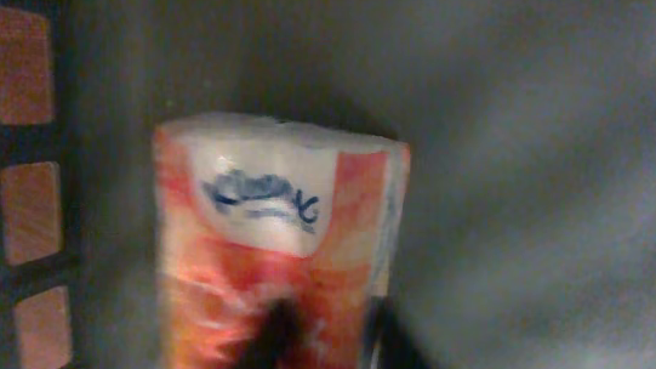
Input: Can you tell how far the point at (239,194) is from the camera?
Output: 0.08 meters
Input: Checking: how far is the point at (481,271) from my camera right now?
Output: 0.09 meters
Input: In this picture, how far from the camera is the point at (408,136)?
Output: 0.09 meters
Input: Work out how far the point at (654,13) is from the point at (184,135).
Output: 0.09 meters
